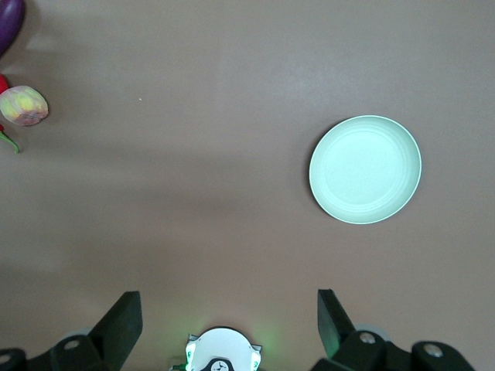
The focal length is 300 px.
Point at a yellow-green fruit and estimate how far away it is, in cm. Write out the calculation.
Pixel: (23, 106)
Edge pixels: (23, 86), (23, 125)
Size in pixels = 125 − 86 = 39 px
Actual size ≈ 7.5 cm
Depth = focal length × actual size / size in pixels = 300 × 7.5 / 39 = 57.7 cm
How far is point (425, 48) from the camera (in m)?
0.562
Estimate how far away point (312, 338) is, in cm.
73.2
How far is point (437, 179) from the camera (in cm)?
62.1
